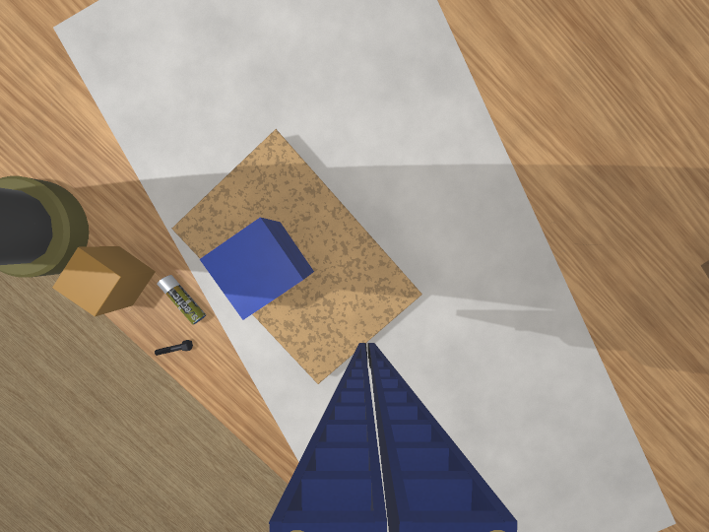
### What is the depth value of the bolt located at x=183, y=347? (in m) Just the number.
0.274

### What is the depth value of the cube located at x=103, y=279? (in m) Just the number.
0.236

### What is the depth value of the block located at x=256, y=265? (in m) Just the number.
0.199

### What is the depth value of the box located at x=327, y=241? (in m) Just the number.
0.249

